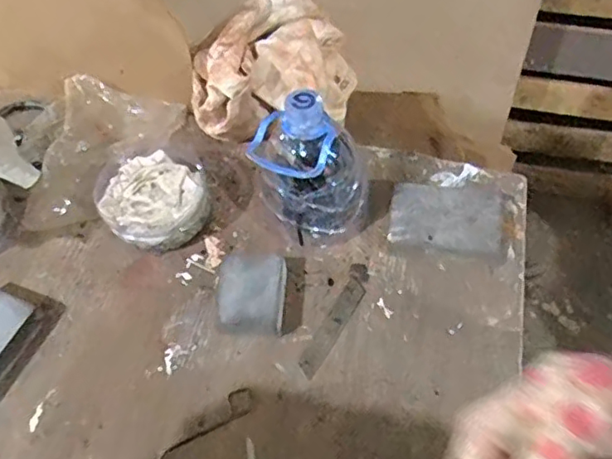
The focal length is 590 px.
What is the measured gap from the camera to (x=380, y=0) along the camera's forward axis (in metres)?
1.433

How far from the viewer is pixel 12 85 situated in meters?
0.724

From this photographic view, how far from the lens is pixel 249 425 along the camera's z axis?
1.545 ft

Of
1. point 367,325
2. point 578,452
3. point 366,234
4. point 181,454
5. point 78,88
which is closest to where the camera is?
point 578,452

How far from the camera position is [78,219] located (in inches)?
23.68

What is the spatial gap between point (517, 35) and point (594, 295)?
2.263 feet

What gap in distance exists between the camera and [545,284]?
1.526 meters

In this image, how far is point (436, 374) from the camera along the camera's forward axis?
48.5 centimetres

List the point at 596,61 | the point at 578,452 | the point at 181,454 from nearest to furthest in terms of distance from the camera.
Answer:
the point at 578,452 < the point at 181,454 < the point at 596,61

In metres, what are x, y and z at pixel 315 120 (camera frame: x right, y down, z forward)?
(0.008, -0.087, 0.472)

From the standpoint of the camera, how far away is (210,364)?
1.647 feet

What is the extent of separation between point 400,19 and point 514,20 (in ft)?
0.890

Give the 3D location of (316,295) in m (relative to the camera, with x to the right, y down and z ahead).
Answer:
(0.009, 0.059, 0.533)

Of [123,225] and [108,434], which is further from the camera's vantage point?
[123,225]

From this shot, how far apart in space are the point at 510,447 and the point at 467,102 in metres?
1.382

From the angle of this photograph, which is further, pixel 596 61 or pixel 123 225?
pixel 596 61

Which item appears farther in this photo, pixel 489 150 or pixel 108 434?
pixel 489 150

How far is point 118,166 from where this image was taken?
58.2cm

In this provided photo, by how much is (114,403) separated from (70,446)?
0.147 ft

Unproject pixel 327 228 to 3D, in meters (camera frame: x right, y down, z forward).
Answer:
(0.020, -0.001, 0.542)

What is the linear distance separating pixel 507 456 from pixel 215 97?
0.434m

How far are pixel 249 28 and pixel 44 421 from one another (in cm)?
41.4

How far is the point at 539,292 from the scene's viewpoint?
1.521 m
